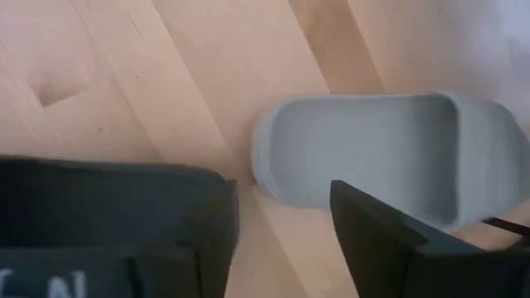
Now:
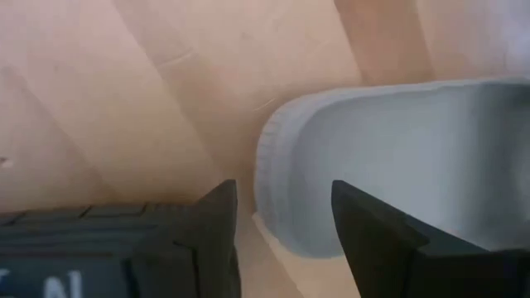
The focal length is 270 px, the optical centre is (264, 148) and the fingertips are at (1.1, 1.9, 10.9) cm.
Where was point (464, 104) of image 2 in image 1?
[399, 112]
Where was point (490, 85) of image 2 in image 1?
[419, 98]
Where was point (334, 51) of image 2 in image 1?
[306, 70]
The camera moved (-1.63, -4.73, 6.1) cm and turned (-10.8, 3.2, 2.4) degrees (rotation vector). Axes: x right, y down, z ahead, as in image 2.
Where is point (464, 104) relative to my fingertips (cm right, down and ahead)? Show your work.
In image 1: (399, 112)
Lens distortion: small
Without the rotation = (399, 112) rotated by (10.8, -3.2, -2.4) degrees = (384, 54)
Disparity in x = 384 − 464 = -80 px
Pixels from centre = 384 − 264 = 120 px
Depth = (focal length × move right − pixels from centre × move ahead) ÷ disparity = (270 × (-1.63) − 120 × 6.1) ÷ (-80) = (-440.1 − 732) ÷ (-80) = -1172.1 ÷ (-80) = 14.7 cm
Right of the camera = (x − centre x) × depth ÷ focal length = (464 − 264) × 14.7 ÷ 270 = 10.9 cm
Down from the camera = (y − centre y) × depth ÷ focal length = (104 − 148) × 14.7 ÷ 270 = -2.4 cm
Offset = (right, down, depth) − fingertips = (10.9, -2.4, 14.7) − (1.1, 1.9, 10.9) = (9.8, -4.3, 3.8) cm
Would closing now pinch that exact spot? no
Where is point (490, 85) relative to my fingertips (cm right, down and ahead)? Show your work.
In image 1: (419, 98)
Lens distortion: small
Without the rotation = (419, 98) rotated by (10.8, -3.2, -2.4) degrees = (404, 39)
Disparity in x = 404 − 490 = -86 px
Pixels from centre = 404 − 264 = 140 px
Depth = (focal length × move right − pixels from centre × move ahead) ÷ disparity = (270 × (-1.63) − 140 × 6.1) ÷ (-86) = (-440.1 − 854) ÷ (-86) = -1294.1 ÷ (-86) = 15.0 cm
Right of the camera = (x − centre x) × depth ÷ focal length = (490 − 264) × 15.0 ÷ 270 = 12.6 cm
Down from the camera = (y − centre y) × depth ÷ focal length = (85 − 148) × 15.0 ÷ 270 = -3.5 cm
Offset = (right, down, depth) − fingertips = (12.6, -3.5, 15.0) − (1.1, 1.9, 10.9) = (11.5, -5.4, 4.1) cm
Would closing now pinch that exact spot? no
